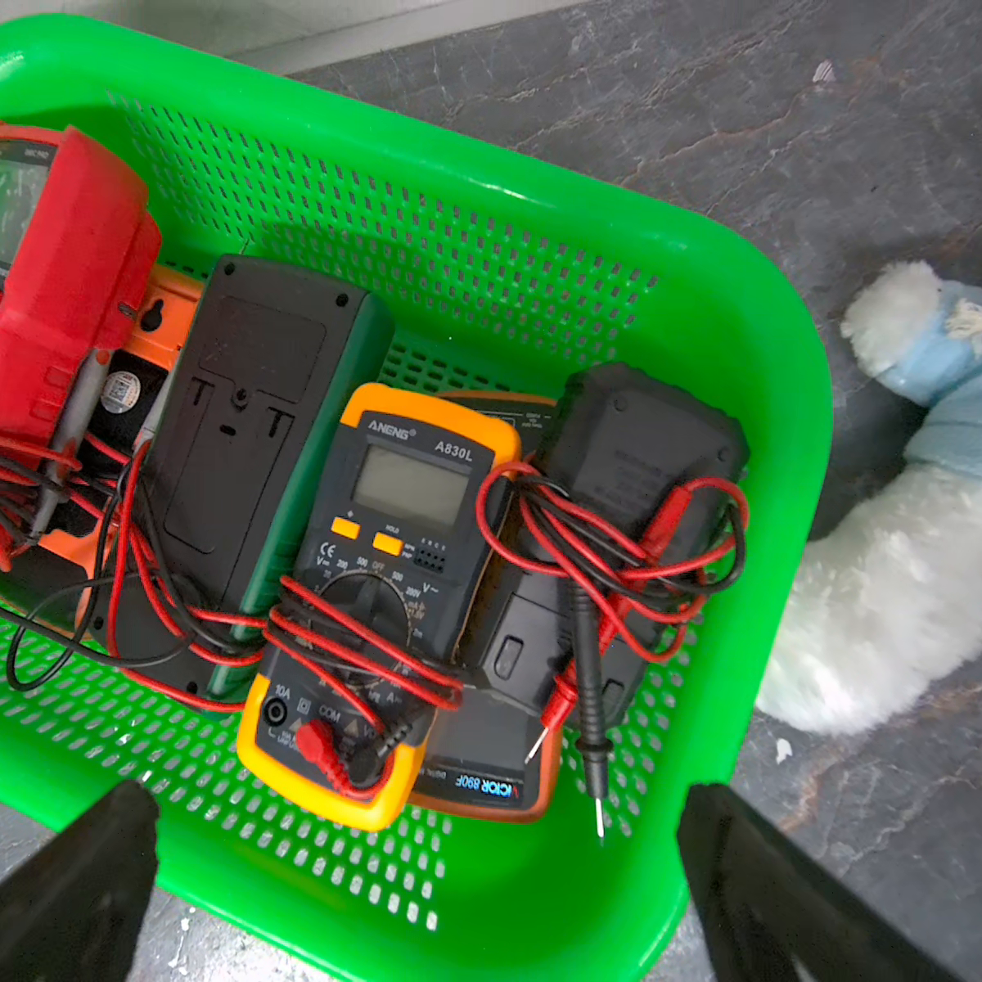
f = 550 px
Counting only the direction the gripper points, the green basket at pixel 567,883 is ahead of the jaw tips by 5.7 cm.
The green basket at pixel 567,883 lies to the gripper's right.
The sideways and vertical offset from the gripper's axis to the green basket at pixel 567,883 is 4.9 cm to the right and 11.9 cm down.
